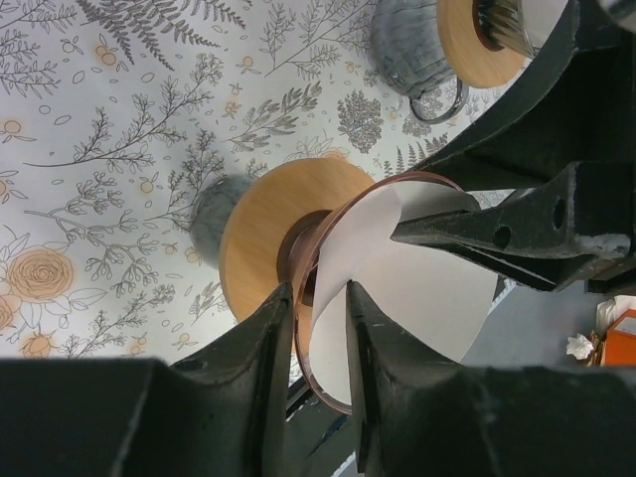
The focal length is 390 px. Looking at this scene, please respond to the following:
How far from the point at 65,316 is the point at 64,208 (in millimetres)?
82

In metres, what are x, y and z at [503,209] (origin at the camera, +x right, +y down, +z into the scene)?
(0.061, -0.010, 0.131)

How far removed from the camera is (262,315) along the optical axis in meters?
0.11

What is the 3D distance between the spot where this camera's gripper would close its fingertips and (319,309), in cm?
1.3

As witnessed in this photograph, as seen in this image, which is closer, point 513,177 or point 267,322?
point 267,322

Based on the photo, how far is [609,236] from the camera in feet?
0.28

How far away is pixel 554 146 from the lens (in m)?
0.14

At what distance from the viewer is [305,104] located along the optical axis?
366 millimetres

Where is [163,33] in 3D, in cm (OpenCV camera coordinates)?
(-12.1, -15.6, 29.2)

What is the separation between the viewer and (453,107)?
0.37m

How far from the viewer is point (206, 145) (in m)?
0.32

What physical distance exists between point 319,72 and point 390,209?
0.25 meters

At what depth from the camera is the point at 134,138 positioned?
0.29 m

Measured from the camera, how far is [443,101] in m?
0.46

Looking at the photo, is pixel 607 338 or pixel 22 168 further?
pixel 607 338

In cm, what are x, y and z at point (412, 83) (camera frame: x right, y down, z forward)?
(8.9, -15.6, 38.8)

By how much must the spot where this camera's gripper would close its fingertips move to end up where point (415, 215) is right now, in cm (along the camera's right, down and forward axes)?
(4.5, -3.1, 3.3)

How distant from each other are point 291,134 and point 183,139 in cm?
9.9

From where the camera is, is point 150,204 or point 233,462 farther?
point 150,204

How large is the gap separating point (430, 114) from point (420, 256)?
309 mm

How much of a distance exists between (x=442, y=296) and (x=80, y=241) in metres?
0.26

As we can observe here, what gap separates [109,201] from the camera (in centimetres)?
29.3

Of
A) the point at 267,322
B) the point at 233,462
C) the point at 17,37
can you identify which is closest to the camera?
the point at 233,462

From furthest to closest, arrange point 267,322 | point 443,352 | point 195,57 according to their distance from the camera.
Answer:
point 195,57 → point 443,352 → point 267,322

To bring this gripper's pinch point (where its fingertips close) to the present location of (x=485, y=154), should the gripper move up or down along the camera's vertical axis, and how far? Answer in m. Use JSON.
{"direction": "up", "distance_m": 0.053}

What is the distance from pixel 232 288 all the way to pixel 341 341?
7.0 cm

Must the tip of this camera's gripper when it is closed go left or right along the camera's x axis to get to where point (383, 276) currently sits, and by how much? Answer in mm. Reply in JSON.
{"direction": "right", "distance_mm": 31}
